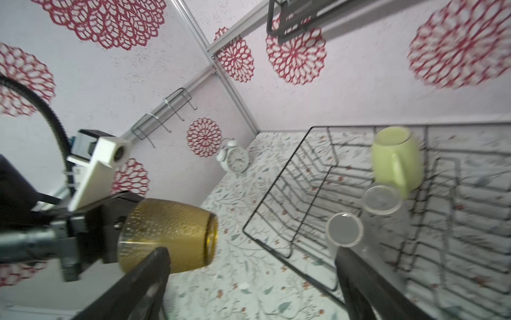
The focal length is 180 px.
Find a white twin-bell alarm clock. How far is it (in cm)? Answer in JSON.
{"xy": [233, 156], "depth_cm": 71.9}
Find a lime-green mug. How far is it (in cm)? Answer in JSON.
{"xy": [398, 167], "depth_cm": 31.6}
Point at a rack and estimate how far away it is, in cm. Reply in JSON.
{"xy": [451, 258], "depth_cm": 28.1}
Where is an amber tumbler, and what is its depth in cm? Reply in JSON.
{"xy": [176, 226], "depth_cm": 17.2}
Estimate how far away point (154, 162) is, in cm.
71.0
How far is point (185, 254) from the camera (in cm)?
16.7
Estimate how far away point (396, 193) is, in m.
0.295
